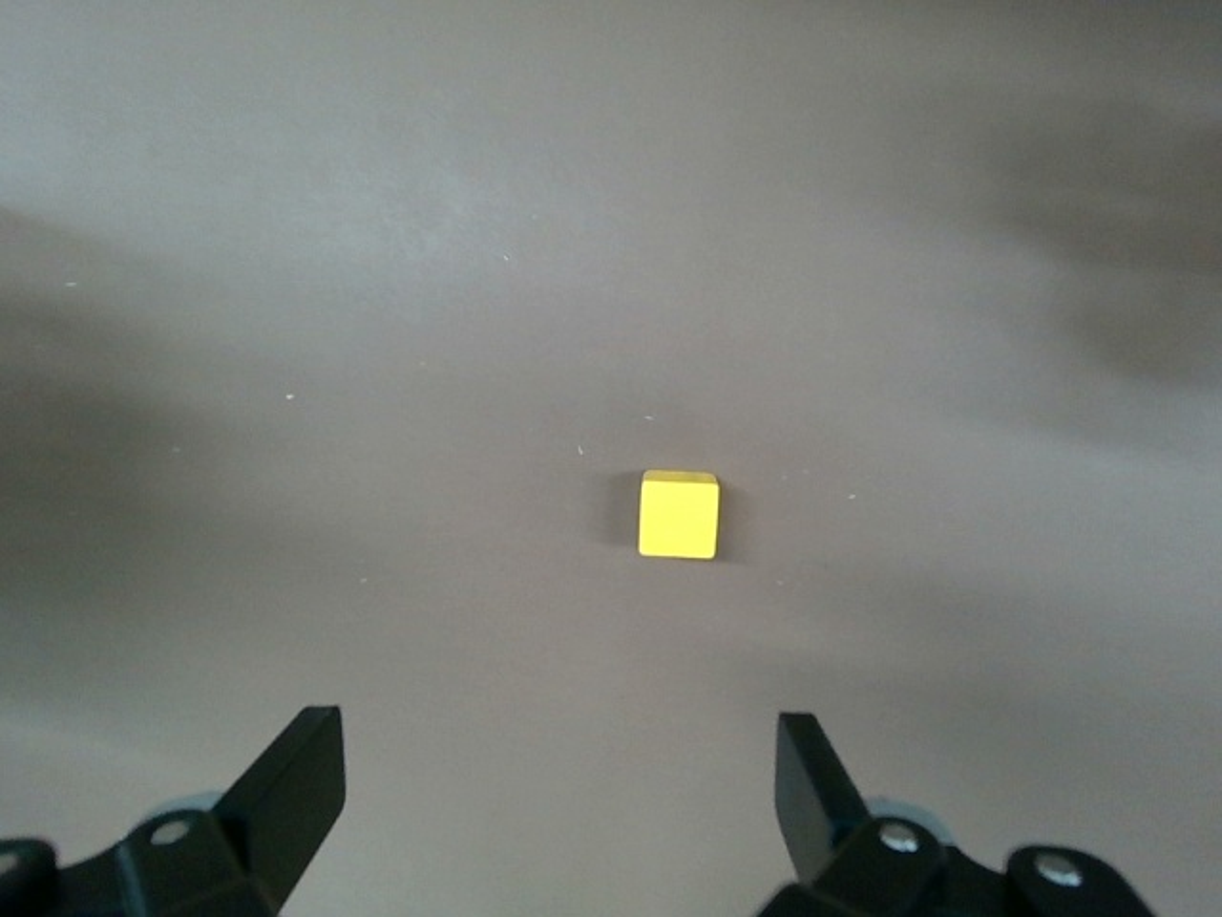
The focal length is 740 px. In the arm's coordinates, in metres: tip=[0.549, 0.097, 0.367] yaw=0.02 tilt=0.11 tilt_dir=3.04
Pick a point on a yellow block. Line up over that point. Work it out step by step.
Yellow block: at (680, 501)
Spot straight below the gripper: (650, 502)
Offset right in the image ≈ 0.020 m
Offset up in the image ≈ 0.001 m
Image right, in the arm's axes = (cos(yaw), sin(yaw)) = (cos(0.02), sin(0.02)) = (1.000, 0.020)
Image up, in the arm's axes = (-sin(yaw), cos(yaw)) = (-0.020, 1.000)
Move = offset right * image right + offset up * image up = 0.020 * (1.000, 0.020) + 0.001 * (-0.020, 1.000) = (0.020, 0.001) m
Goal = tip + move = (0.549, 0.097) + (0.020, 0.001) = (0.569, 0.098) m
Distance to move = sqrt(0.020^2 + 0.001^2) = 0.02002 m
Already lined up (within 0.02 m)? 0.02002 >= 0.02, so no
